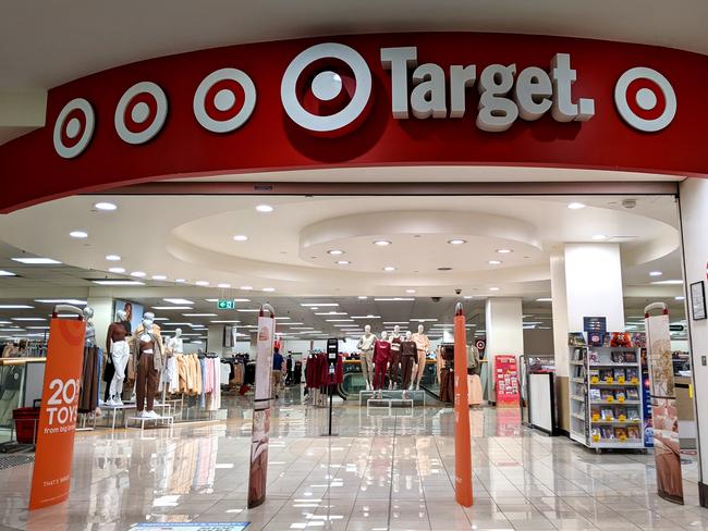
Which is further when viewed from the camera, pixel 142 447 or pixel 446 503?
pixel 142 447

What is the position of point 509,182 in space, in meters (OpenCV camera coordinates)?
(1.59, -0.85, 6.08)

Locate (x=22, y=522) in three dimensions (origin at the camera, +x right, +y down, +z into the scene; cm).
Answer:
(-280, 218, 502)

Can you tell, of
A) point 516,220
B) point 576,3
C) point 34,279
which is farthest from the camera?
point 34,279

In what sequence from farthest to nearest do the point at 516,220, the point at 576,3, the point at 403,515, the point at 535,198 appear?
1. the point at 516,220
2. the point at 535,198
3. the point at 403,515
4. the point at 576,3

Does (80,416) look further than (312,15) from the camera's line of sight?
Yes

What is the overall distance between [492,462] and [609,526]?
9.94 ft

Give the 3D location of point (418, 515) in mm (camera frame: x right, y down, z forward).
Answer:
(570, 2200, 5227)

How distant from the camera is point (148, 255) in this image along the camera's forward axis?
10.9 m

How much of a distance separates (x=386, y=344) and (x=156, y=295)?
7.57 meters

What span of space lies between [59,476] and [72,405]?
26.0 inches

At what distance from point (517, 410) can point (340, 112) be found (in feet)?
46.3

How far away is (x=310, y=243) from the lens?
9672mm

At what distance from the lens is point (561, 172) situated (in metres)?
5.96

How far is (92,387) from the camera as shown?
10.0m

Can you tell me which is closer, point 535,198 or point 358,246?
point 535,198

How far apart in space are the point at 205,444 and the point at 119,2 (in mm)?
7668

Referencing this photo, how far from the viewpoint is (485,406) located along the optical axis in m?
18.1

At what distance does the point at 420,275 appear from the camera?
15078mm

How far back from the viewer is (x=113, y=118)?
174 inches

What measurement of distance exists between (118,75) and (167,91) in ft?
1.65

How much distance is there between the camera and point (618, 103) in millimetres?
3979

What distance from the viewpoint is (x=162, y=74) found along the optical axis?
4.34 metres
